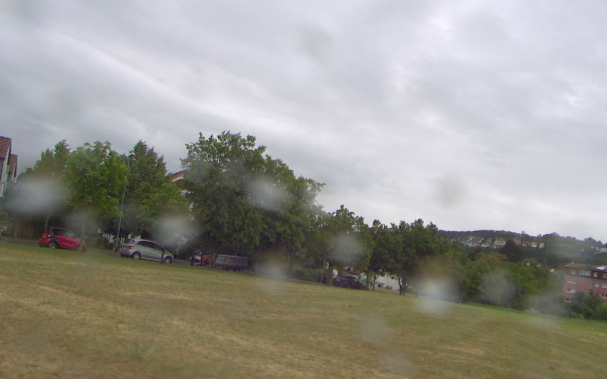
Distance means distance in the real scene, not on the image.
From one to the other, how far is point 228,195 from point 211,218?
2004 mm

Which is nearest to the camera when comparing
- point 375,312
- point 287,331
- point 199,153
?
point 287,331

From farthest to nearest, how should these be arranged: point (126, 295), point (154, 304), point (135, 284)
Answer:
point (135, 284), point (126, 295), point (154, 304)

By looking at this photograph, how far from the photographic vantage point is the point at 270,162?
4499 centimetres

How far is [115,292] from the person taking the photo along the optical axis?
1261 centimetres

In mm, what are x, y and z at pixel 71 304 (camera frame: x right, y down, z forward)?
(-4054, 1927, 9272)

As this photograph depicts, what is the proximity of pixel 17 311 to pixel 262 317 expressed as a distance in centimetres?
575

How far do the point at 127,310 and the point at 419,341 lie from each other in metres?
6.61

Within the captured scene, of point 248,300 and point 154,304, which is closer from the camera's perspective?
point 154,304

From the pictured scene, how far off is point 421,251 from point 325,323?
49661 mm

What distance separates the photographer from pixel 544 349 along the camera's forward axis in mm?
15012

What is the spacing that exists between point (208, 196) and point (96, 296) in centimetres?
2874

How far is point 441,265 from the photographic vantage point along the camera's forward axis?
61244mm

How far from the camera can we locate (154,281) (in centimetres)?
1843

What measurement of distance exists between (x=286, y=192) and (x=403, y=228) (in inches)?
842

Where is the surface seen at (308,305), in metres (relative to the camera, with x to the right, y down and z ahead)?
(0.17, 3.75, 17.87)

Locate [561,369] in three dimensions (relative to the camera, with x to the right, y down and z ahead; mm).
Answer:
(5345, 3586, 10956)

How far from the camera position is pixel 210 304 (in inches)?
527

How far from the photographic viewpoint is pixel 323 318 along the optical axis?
14378mm

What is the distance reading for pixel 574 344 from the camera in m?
17.9

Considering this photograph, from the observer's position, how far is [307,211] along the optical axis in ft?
147

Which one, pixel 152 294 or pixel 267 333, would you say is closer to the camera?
pixel 267 333

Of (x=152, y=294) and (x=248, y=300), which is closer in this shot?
(x=152, y=294)
